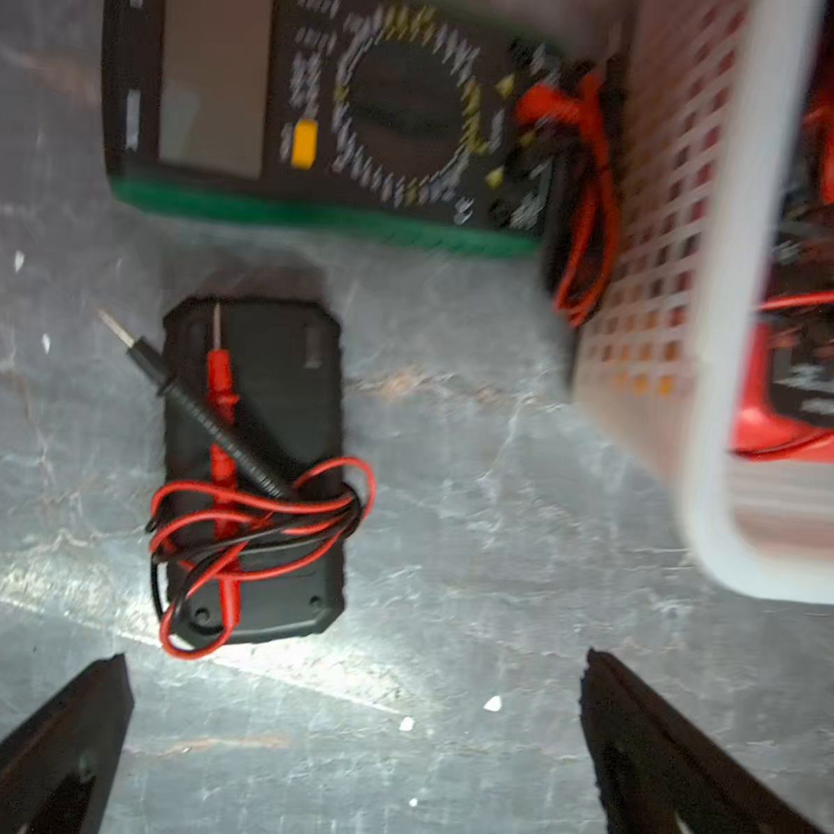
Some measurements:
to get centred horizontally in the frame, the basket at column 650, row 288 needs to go left.
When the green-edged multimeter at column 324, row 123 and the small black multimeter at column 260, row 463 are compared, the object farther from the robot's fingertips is the green-edged multimeter.
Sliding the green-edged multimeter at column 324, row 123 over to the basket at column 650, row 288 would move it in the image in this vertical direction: down.
